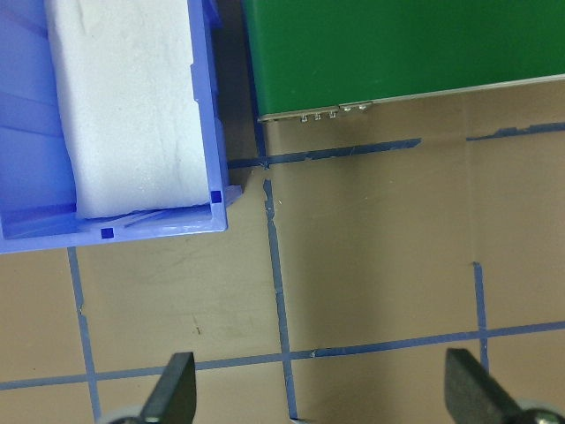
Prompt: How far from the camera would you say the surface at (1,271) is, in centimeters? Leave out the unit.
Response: 48.8

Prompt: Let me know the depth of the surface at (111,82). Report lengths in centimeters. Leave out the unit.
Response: 43.5

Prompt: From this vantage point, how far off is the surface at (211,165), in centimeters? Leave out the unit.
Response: 34.0

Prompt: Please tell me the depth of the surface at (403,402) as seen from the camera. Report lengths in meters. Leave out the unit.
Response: 0.504

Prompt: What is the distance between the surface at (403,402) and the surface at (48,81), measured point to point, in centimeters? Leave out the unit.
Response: 54.6

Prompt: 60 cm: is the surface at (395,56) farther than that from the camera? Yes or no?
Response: No.

